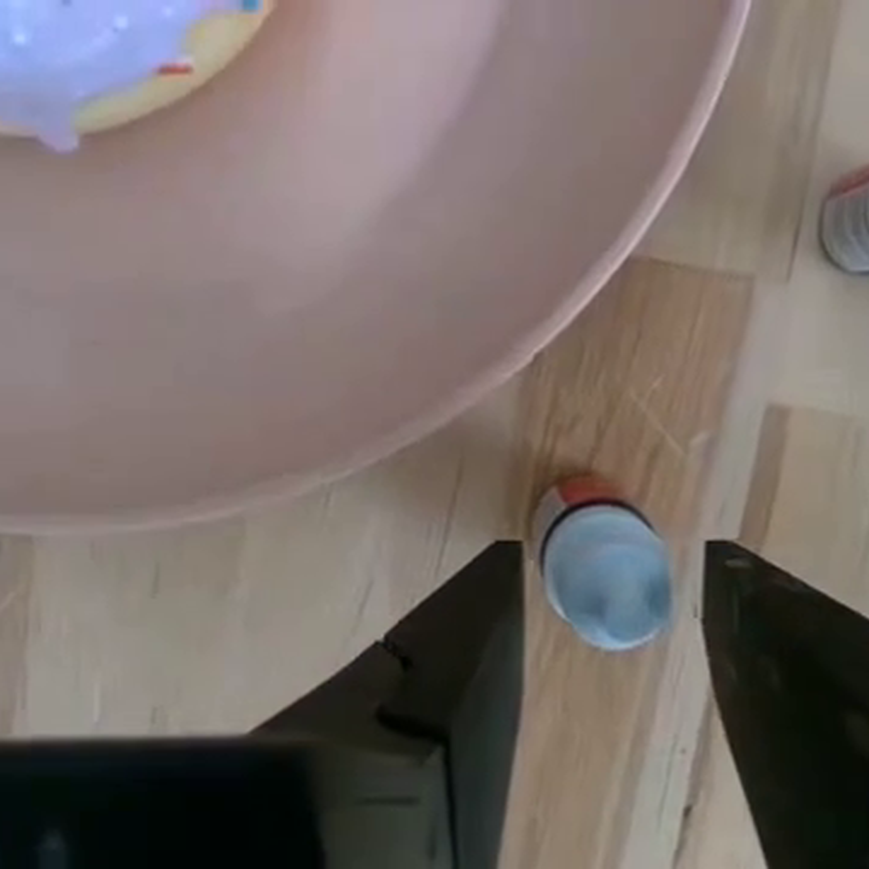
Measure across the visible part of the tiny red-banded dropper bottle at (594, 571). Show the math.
Real size ≈ 1.8 cm
Endpoints: (554, 612), (646, 520)
Size in the image = sqrt((646 - 554)^2 + (612 - 520)^2) = 130 px
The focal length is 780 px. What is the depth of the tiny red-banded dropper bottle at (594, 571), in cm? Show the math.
Distance = focal length * real size / size in the image = 780 * 1.8 / 130 = 10.8 cm
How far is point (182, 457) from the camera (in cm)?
10.6
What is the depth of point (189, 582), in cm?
13.5
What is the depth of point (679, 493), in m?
0.14
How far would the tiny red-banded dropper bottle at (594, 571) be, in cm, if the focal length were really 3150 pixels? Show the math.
Distance = focal length * real size / size in the image = 3150 * 1.8 / 130 = 43.6 cm
